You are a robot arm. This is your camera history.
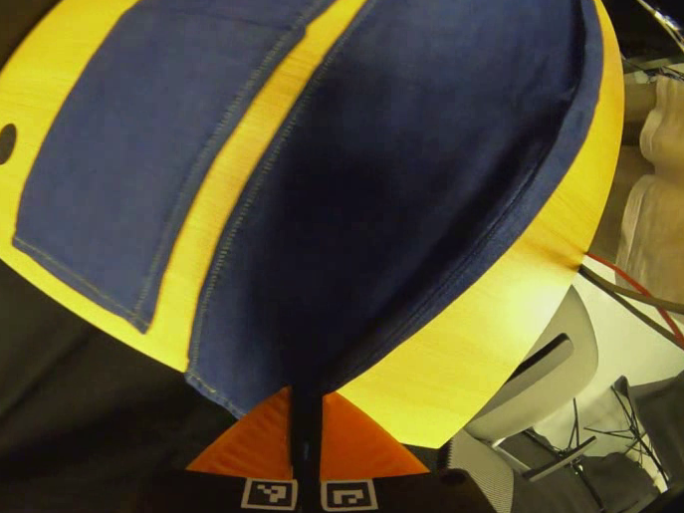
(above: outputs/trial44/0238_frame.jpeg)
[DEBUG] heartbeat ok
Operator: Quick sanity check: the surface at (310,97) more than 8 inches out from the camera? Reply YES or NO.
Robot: NO
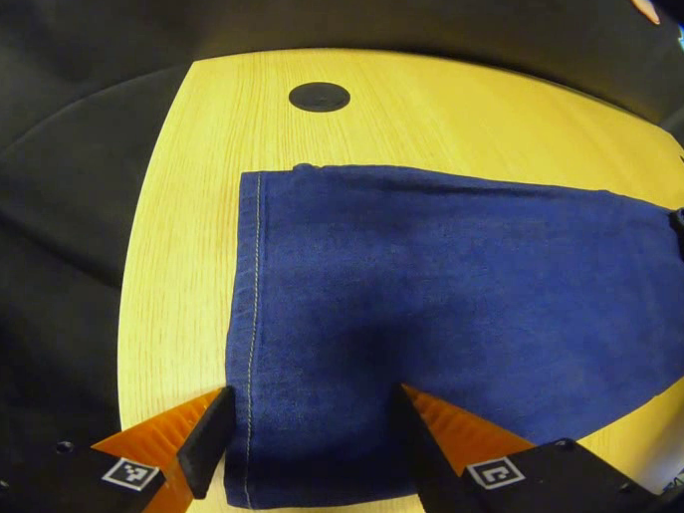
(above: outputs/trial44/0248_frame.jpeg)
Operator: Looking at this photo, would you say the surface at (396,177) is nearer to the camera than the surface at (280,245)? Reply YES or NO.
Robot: NO
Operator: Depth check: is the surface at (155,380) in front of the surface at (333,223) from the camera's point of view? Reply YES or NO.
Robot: YES
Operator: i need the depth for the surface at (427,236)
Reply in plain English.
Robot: 7.5 inches from the camera.
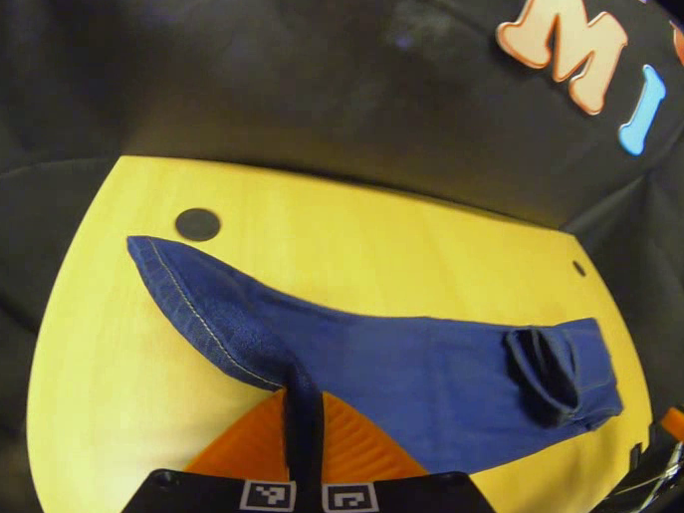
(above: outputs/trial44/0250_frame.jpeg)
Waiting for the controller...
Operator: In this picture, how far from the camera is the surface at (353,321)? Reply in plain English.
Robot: About 12.4 inches.
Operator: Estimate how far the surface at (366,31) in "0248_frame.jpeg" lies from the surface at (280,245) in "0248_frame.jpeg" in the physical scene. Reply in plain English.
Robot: That's roughly 12.8 inches.
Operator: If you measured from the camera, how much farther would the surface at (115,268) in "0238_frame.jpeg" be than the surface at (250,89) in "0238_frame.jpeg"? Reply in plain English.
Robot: The gap is 1.1 inches.
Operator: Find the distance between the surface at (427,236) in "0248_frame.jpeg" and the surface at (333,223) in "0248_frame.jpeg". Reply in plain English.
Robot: That's roughly 2.3 inches.
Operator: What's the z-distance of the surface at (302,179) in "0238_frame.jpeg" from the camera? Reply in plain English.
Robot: It's 6.4 inches away.
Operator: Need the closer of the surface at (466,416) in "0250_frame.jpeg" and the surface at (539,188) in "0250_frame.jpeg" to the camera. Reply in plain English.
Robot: It looks like the surface at (466,416) in "0250_frame.jpeg" is nearer.
